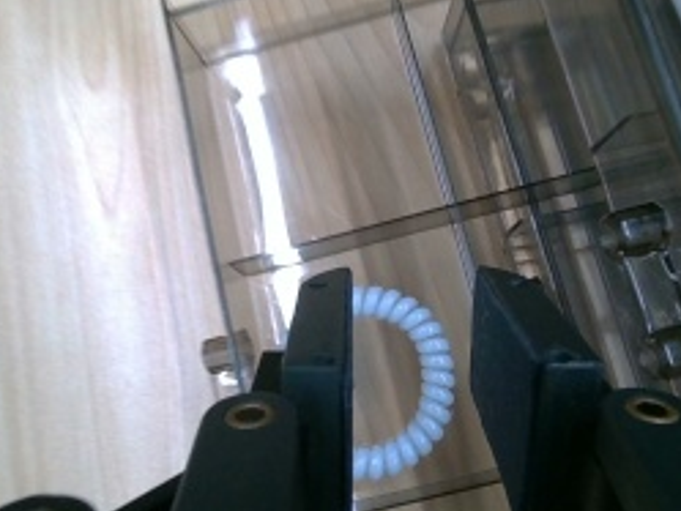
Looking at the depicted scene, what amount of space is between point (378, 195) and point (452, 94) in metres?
0.050

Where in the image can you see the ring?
[438,373]

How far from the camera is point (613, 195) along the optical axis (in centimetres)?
13.8

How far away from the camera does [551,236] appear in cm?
21.1

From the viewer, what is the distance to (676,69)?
11.1 centimetres

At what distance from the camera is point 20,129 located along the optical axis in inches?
8.55

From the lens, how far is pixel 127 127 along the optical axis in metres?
0.218

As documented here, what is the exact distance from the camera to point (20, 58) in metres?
0.224

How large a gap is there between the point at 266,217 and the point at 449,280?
68 millimetres

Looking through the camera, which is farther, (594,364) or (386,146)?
(386,146)

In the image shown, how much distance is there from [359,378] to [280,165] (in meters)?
0.081

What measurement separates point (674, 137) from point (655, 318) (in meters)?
0.036

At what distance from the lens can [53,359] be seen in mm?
198

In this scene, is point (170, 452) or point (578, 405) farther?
point (170, 452)

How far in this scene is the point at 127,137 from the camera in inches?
8.56

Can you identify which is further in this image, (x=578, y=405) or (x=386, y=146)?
(x=386, y=146)

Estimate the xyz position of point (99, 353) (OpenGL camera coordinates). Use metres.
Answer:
(-0.080, -0.033, -0.199)

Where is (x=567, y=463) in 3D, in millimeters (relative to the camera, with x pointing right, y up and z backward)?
(29, -27, -74)
